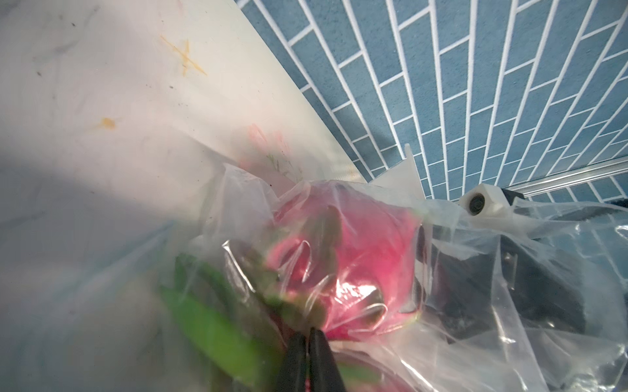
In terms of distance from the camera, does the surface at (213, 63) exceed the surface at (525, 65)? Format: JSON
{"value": false}

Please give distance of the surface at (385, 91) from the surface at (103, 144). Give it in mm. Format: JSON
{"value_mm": 357}

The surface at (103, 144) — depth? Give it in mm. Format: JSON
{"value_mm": 93}

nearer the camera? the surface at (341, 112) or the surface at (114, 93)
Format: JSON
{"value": "surface at (114, 93)"}

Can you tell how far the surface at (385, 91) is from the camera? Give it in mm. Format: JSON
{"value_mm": 342}

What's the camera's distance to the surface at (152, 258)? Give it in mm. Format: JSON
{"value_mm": 98}

